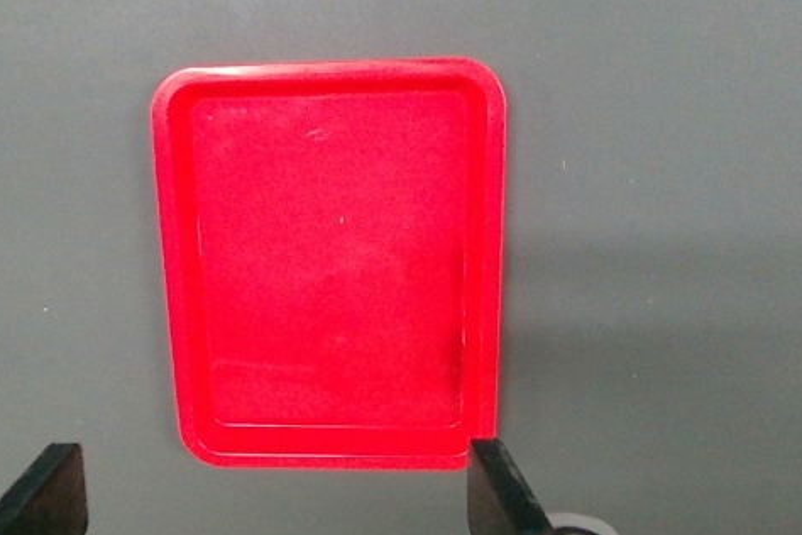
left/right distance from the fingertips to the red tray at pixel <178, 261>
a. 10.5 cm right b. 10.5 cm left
b
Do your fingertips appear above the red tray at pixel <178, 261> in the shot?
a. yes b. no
b
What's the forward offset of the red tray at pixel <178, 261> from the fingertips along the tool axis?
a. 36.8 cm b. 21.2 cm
a
